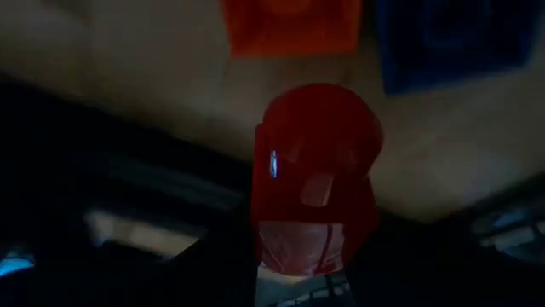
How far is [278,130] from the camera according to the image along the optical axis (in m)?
0.066

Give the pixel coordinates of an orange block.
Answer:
(289, 25)

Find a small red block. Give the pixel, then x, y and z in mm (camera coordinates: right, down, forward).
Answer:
[315, 170], at (10, 4, 64)

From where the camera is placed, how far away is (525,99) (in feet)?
0.331

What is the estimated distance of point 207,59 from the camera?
0.341 ft

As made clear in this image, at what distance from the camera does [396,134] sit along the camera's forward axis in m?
0.122

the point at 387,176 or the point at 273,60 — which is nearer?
the point at 273,60

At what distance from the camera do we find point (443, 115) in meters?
0.111

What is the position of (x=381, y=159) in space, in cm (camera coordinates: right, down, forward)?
(5.3, 0.2, 13.6)

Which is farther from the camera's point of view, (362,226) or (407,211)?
(407,211)

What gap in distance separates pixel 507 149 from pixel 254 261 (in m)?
0.122

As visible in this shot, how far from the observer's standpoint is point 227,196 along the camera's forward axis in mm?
145

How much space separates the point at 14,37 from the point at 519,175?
0.228m

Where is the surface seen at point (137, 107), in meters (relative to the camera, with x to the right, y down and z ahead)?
(-0.064, -0.023, 0.127)

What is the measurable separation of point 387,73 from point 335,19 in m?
0.023

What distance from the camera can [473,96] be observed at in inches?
4.03

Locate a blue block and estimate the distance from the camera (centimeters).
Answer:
[450,43], 7.0 centimeters

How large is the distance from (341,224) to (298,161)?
0.075 feet

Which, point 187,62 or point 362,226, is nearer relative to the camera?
point 362,226

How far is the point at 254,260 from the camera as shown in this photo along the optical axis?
80 millimetres
